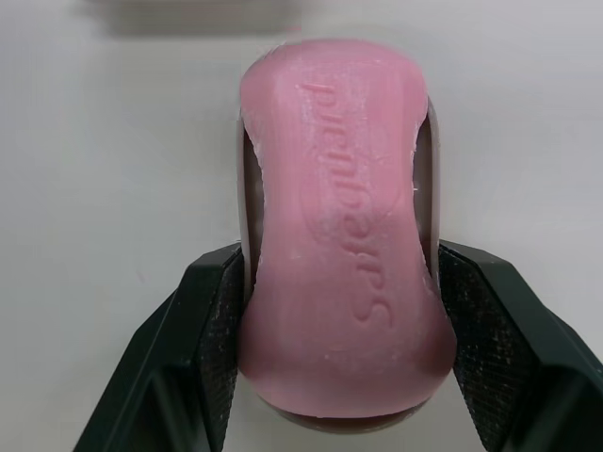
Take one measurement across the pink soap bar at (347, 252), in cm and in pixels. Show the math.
Actual span ≈ 8.1 cm
Opposite edges: (347, 40), (347, 417)
Span in the image = 417 − 40 = 377 px
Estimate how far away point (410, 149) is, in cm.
8.3
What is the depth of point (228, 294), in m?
0.077
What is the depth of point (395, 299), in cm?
7.3
